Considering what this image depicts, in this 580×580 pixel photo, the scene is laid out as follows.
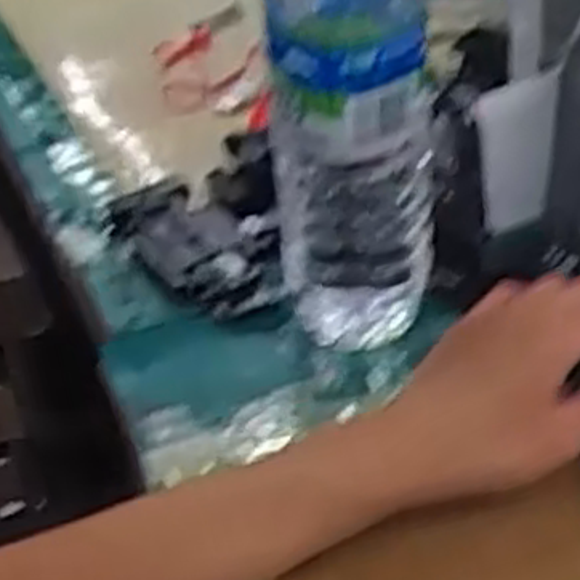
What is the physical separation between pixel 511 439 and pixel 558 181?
0.199 metres

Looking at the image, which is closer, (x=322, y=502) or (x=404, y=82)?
(x=322, y=502)

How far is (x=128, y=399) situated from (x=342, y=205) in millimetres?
125

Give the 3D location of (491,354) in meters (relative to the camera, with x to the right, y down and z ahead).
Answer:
(0.077, 0.024, 0.432)

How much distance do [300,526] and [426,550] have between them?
51 millimetres

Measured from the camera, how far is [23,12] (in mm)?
955

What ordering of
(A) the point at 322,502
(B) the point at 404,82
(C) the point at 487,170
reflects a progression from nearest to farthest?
(A) the point at 322,502 < (B) the point at 404,82 < (C) the point at 487,170

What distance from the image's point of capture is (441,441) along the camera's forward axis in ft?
1.382

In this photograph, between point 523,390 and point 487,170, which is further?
point 487,170

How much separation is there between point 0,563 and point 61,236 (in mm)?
229

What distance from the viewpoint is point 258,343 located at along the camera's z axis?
1.790 feet

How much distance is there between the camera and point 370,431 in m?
0.425

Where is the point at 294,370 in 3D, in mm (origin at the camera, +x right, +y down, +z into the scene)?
(2, 37, 521)

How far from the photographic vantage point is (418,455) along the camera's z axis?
1.382 ft

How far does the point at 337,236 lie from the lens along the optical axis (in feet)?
1.646

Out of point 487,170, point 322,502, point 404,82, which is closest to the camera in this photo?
point 322,502

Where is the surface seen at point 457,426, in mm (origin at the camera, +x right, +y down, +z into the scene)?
(62, 51, 421)

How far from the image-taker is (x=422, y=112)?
0.477m

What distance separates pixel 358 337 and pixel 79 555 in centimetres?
17.5

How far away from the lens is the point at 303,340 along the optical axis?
1.811 feet

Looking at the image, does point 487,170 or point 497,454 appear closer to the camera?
point 497,454

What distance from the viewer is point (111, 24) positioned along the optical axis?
952 mm

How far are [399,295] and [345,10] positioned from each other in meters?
0.126
